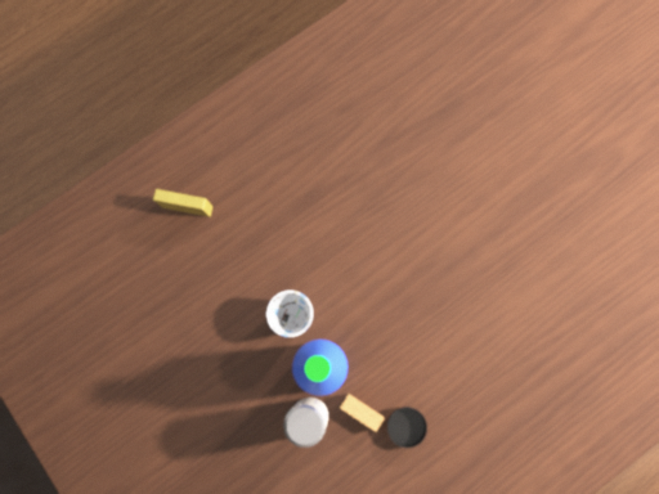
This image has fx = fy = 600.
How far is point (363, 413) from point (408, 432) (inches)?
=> 3.0
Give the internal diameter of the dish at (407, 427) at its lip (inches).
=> 2.2
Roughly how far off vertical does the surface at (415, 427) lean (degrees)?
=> 90
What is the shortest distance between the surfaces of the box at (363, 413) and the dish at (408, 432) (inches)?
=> 0.3
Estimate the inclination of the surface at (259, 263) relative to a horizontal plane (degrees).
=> 0
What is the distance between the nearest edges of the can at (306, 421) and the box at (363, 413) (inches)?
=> 0.8
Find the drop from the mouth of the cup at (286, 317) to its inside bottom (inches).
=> 2.3
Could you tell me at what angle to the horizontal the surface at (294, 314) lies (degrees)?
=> 0
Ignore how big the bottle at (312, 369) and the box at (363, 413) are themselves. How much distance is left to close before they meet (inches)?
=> 0.8
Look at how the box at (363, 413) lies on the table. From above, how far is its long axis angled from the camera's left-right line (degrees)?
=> 33
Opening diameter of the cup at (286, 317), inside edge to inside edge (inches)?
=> 2.4
